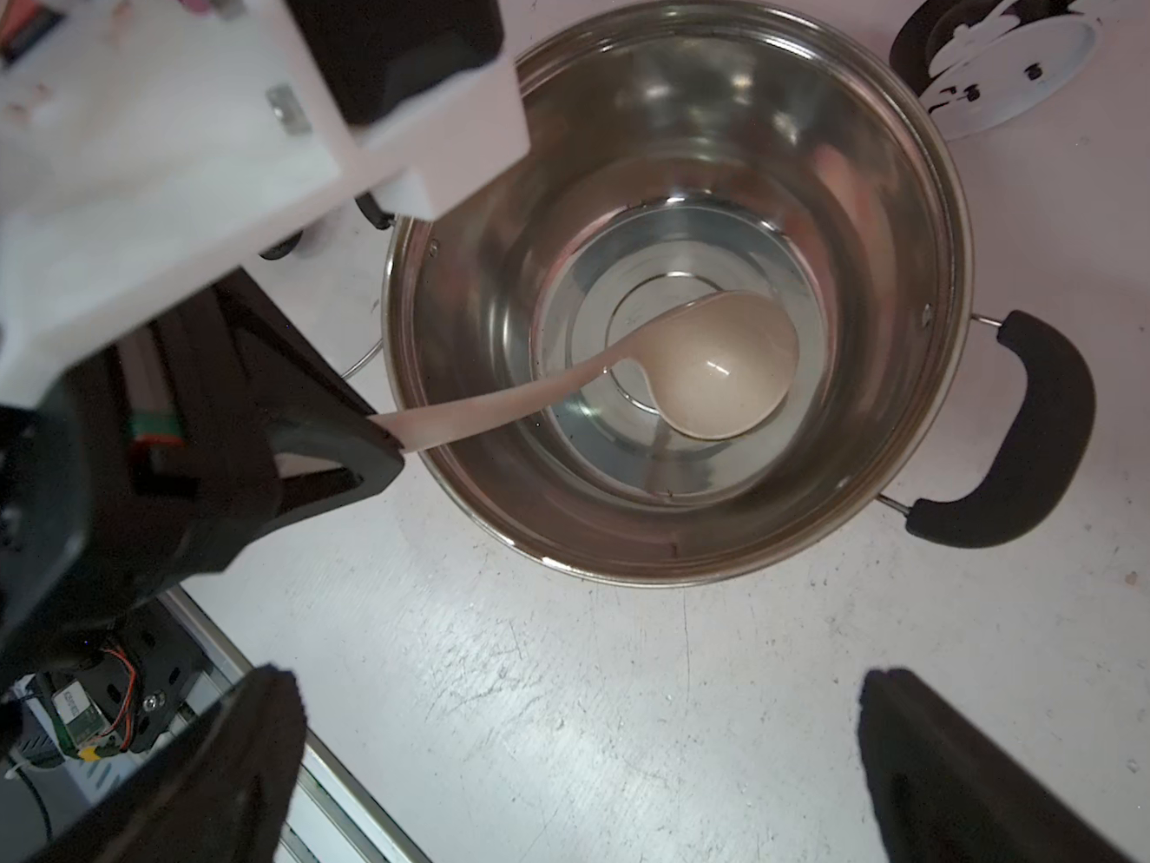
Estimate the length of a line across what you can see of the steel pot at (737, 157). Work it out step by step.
True size ≈ 26.1 cm
Edge pixels: (383, 328), (971, 254)
Size in pixels = √((971 - 383)² + (328 - 254)²) = 593 px
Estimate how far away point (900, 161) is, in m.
0.257
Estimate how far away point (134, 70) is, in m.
0.082
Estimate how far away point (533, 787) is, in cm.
33.2
